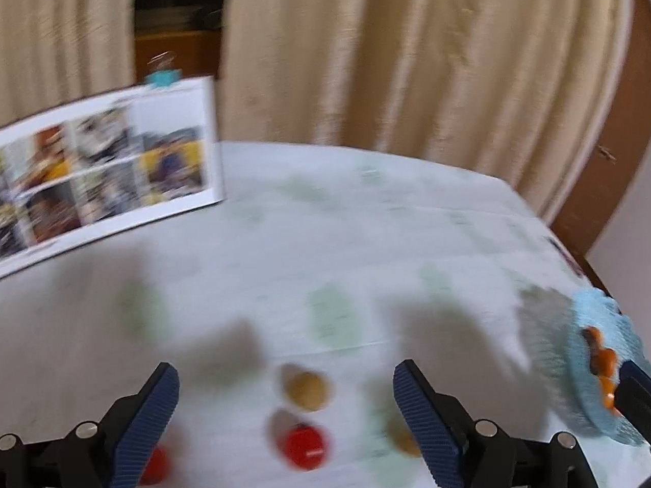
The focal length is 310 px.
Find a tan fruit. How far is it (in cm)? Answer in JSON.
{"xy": [305, 388], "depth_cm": 18.7}
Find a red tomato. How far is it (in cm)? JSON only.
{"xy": [304, 446], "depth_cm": 16.0}
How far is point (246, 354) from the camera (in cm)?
22.0
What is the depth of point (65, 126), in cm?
20.7
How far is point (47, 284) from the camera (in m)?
0.23
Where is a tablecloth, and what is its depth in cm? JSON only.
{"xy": [340, 260], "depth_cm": 29.9}
